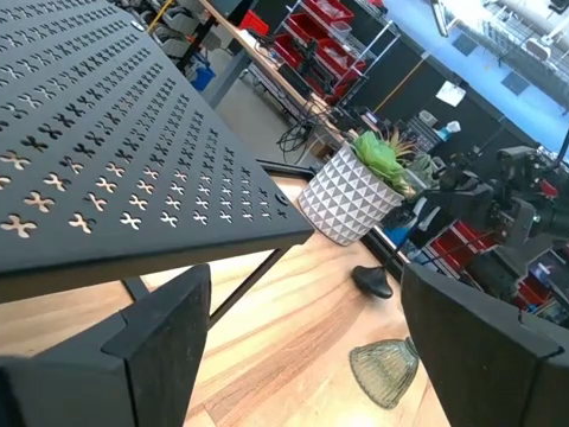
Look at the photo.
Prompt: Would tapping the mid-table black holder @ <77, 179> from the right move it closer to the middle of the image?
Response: No

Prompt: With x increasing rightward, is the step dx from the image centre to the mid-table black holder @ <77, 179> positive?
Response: No

